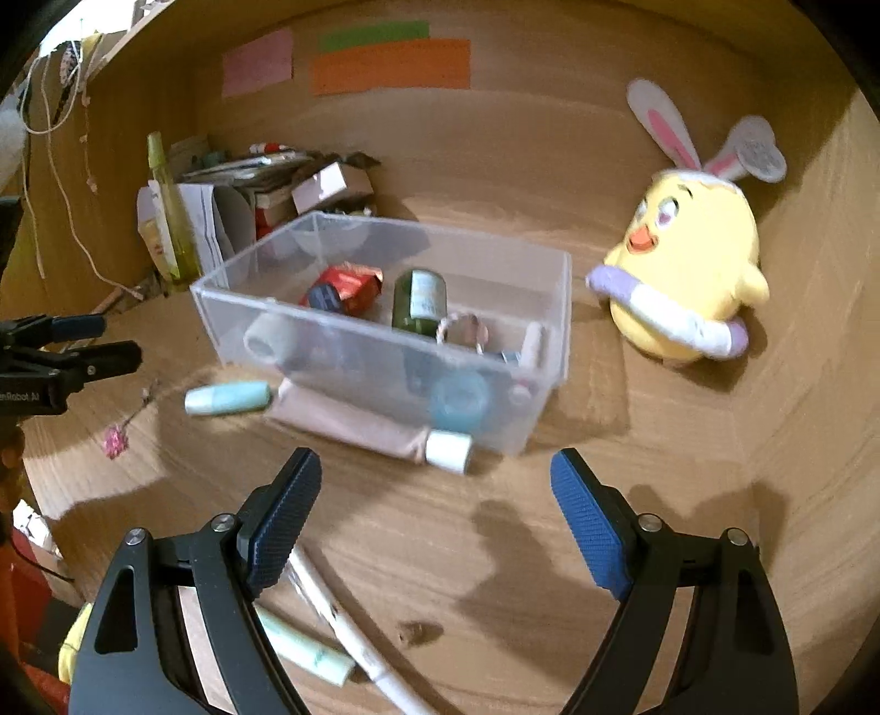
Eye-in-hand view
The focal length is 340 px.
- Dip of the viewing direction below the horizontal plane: 41°
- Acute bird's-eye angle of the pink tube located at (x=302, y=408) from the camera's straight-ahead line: 73°
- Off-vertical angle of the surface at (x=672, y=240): 24°
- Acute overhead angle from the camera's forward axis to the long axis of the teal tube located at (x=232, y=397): 78°
